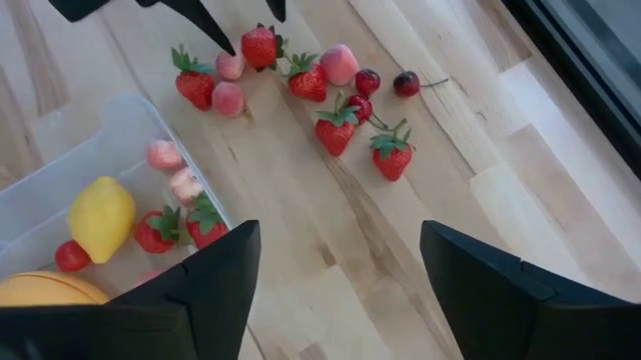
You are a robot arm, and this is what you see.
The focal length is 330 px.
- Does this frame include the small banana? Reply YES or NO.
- NO
- Estimate the distance between the camera and pixel column 31, row 35. Tell me briefly.
- 11.8 inches or so.
- Find a yellow lemon. Give the pixel, then the depth in inches.
- column 101, row 219, 9.1 inches
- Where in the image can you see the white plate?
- There isn't a white plate in this view.
